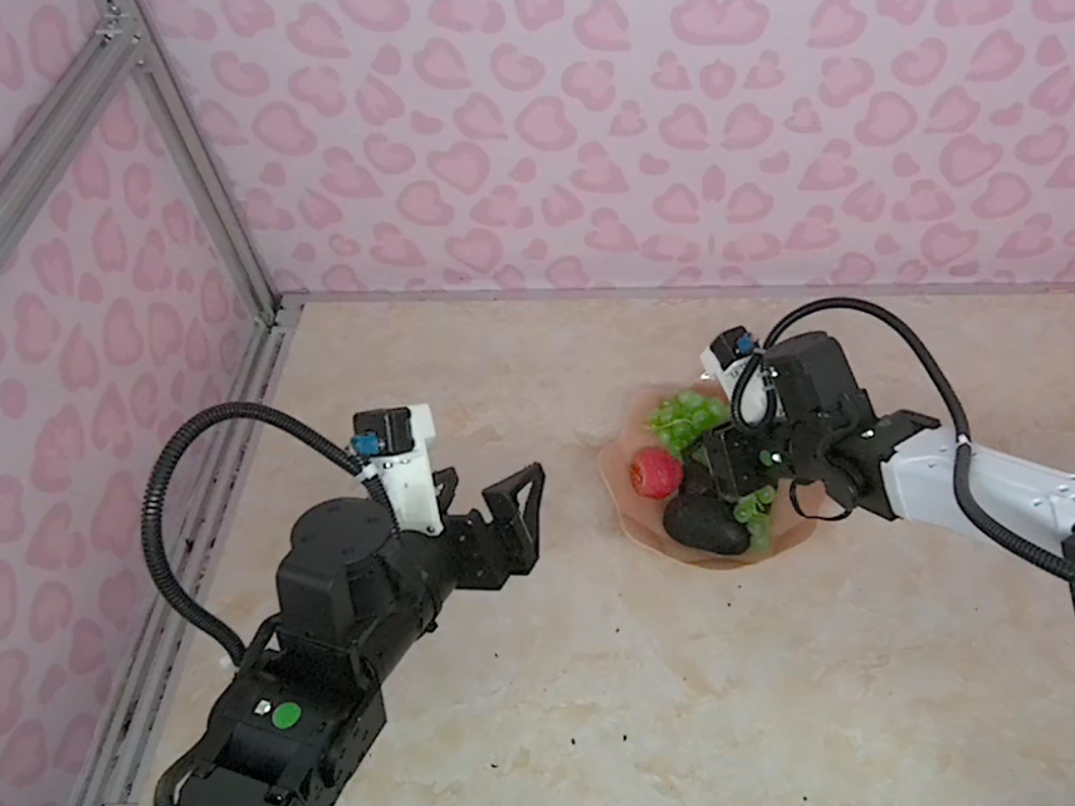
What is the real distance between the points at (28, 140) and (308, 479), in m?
0.430
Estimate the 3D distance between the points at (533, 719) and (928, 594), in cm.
41.7
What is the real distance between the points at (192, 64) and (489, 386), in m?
0.476
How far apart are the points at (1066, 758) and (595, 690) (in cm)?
43.8
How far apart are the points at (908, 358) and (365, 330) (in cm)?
73.8
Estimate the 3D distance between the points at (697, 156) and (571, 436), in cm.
36.2
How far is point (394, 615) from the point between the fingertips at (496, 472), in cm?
19.0
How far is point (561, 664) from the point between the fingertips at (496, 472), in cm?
26.8
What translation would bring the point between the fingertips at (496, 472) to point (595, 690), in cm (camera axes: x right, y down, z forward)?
6.8, 22.5, 15.1
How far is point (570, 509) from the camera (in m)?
1.033
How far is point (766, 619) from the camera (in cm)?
94.1
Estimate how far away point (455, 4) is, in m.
0.971
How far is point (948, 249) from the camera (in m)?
1.217
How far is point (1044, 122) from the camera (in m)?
1.079
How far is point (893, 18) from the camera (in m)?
0.988
